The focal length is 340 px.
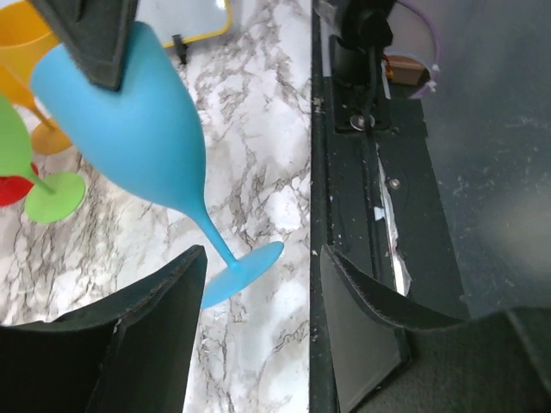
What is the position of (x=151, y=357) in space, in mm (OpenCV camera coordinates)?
(-32, 36, 83)

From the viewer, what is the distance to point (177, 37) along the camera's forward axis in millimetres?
507

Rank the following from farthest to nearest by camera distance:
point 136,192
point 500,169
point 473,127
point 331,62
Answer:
point 331,62
point 473,127
point 500,169
point 136,192

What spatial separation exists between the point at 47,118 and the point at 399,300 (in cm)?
55.8

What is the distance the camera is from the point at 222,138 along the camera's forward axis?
446 mm

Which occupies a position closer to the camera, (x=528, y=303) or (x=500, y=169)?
(x=528, y=303)

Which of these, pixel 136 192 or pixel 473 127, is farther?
pixel 473 127

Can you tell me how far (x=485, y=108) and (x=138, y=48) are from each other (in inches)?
16.86

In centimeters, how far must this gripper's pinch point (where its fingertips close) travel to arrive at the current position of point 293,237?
21.9

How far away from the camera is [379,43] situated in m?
0.38

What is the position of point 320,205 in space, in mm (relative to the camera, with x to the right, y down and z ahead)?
(48, -6, 387)

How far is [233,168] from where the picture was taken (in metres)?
0.42

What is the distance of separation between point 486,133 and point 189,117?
0.38m

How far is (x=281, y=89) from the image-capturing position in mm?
484

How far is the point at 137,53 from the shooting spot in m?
0.18

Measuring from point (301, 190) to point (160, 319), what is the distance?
31.6 centimetres

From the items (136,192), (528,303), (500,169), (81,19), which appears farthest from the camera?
(500,169)

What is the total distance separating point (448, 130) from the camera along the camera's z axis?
1.378ft

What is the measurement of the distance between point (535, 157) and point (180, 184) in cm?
40.9

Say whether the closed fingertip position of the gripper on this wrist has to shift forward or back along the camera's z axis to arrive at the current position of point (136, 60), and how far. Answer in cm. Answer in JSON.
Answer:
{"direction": "forward", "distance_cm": 3.5}

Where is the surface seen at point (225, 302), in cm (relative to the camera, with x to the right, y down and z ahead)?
(-5.2, 9.2, 33.6)

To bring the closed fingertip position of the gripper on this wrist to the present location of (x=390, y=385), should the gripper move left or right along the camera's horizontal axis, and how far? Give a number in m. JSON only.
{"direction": "right", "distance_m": 0.027}

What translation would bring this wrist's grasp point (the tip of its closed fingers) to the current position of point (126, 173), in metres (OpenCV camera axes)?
(-0.083, -0.041, 0.051)

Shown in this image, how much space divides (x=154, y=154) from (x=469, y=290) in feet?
1.00

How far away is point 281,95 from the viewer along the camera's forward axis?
0.48 meters

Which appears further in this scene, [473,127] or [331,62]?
[331,62]

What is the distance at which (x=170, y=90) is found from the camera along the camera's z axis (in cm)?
19.6
